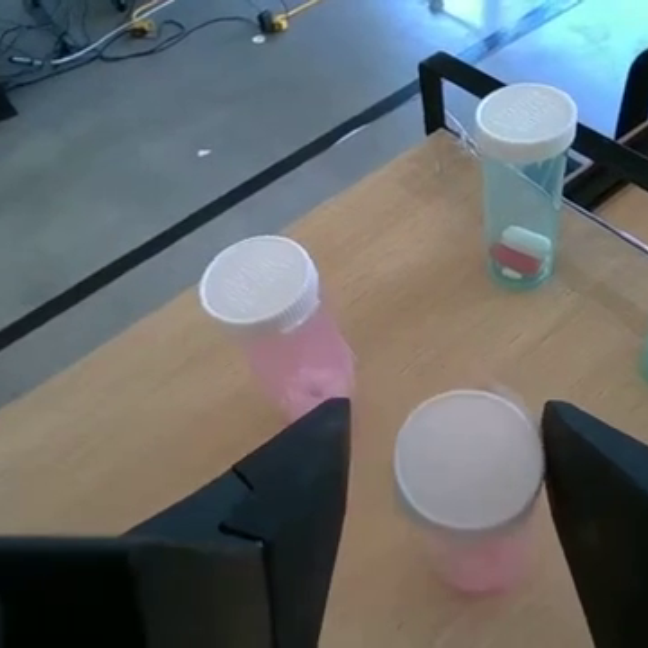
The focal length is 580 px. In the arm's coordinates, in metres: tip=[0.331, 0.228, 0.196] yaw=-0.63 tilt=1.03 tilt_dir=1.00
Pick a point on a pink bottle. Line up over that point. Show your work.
Pink bottle: pixel (468, 447)
Going straight down, the gripper lands at: (449, 431)
Gap right in the picture ≈ 0.004 m
Gap up in the picture ≈ -0.005 m
Picture right, in the arm's axes = (cos(yaw), sin(yaw)) = (cos(-0.63), sin(-0.63)) = (0.808, -0.589)
Picture up, in the arm's axes = (-sin(yaw), cos(yaw)) = (0.589, 0.808)
Move = gap right * picture right + gap up * picture up = 0.004 * (0.808, -0.589) + (-0.005) * (0.589, 0.808) = (0.000, -0.006) m
New position = tip + move = (0.331, 0.228) + (0.000, -0.006) = (0.331, 0.222) m
Length of the move = sqrt(0.000^2 + (-0.006)^2) = 0.006 m
Lined up already (within 0.02 m)? 0.006 < 0.02, so yes
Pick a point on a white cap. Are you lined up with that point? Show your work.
White cap: pixel (528, 114)
Going straight down, the gripper lands at: (449, 431)
Gap right in the picture ≈ 0.027 m
Gap up in the picture ≈ 0.092 m
Picture right, in the arm's axes = (cos(yaw), sin(yaw)) = (cos(-0.63), sin(-0.63)) = (0.808, -0.589)
Picture up, in the arm's axes = (-sin(yaw), cos(yaw)) = (0.589, 0.808)
Move = gap right * picture right + gap up * picture up = 0.027 * (0.808, -0.589) + 0.092 * (0.589, 0.808) = (0.076, 0.058) m
New position = tip + move = (0.331, 0.228) + (0.076, 0.058) = (0.407, 0.286) m
Length of the move = sqrt(0.076^2 + 0.058^2) = 0.096 m
Lined up (within 0.02 m)? 0.096 >= 0.02, so no
